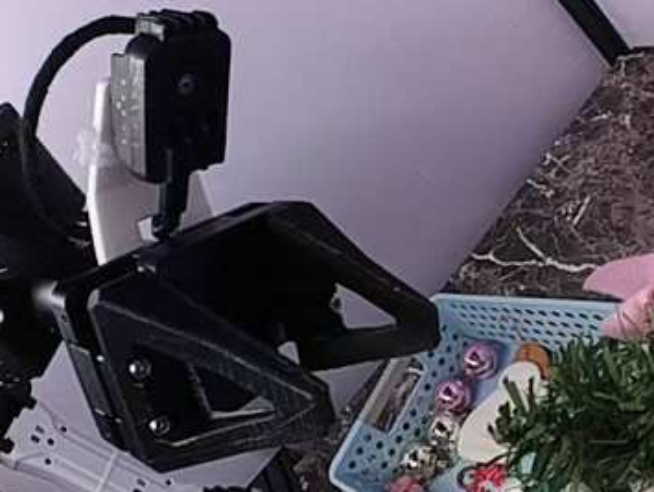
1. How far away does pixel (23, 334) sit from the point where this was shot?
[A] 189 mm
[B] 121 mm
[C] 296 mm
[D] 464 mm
C
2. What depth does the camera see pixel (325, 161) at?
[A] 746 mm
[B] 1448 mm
A
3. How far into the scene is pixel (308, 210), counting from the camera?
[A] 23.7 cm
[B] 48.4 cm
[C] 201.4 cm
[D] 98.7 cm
A
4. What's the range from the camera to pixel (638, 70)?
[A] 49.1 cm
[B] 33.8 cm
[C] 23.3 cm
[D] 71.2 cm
D
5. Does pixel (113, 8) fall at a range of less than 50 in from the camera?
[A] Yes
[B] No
A
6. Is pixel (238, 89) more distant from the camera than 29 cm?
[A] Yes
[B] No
A
